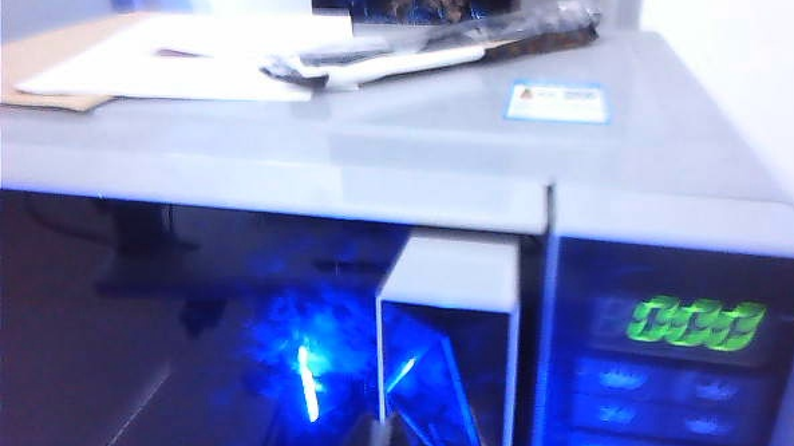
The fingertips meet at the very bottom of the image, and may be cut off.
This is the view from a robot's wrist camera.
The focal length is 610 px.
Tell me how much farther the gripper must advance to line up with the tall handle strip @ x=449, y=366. Approximately 50 mm.
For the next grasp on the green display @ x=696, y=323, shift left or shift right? Right.
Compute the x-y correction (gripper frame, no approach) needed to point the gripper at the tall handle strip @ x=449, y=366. Right 11 mm, down 42 mm.
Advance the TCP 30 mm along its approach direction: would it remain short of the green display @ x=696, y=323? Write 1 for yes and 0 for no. 1
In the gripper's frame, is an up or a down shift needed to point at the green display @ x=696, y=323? Down.
